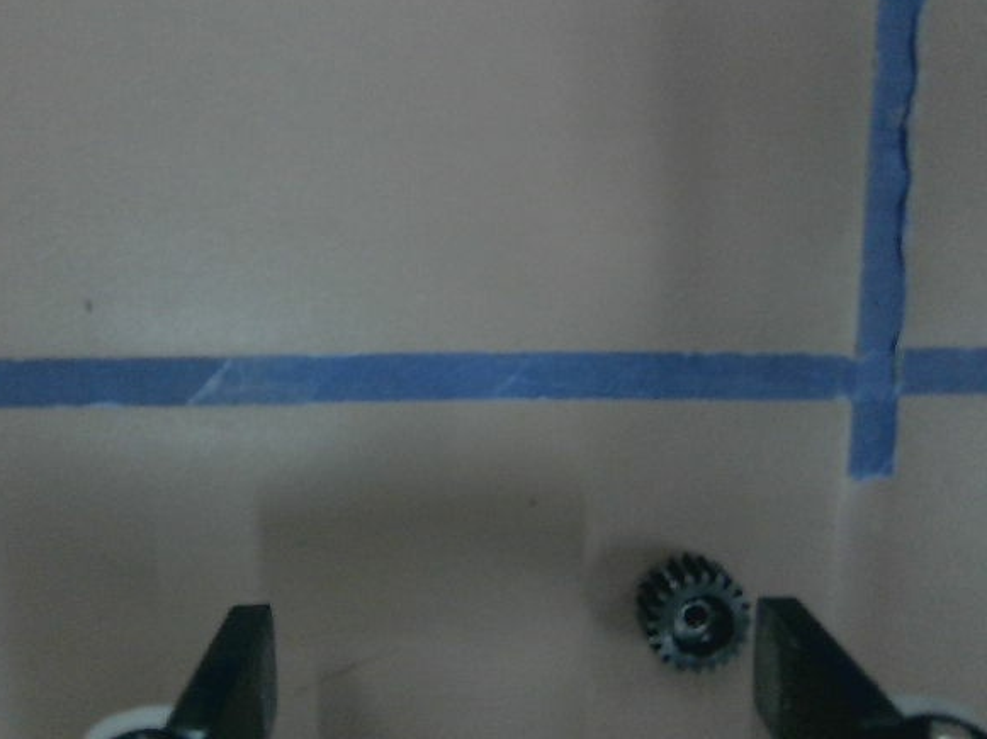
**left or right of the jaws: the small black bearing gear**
Right

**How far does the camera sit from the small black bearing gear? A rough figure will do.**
About 17 cm

